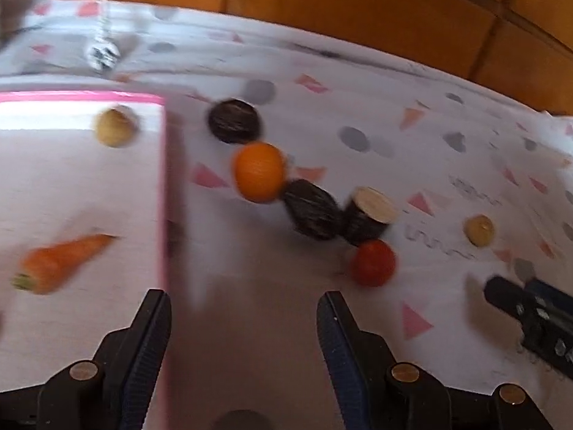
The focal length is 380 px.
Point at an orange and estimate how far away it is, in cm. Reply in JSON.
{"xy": [257, 166], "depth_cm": 23.5}
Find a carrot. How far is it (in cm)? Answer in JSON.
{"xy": [46, 268], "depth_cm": 16.3}
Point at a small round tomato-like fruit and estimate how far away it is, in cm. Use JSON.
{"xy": [373, 265], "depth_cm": 21.5}
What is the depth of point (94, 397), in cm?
6.9
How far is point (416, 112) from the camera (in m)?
0.355
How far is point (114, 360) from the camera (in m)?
0.081
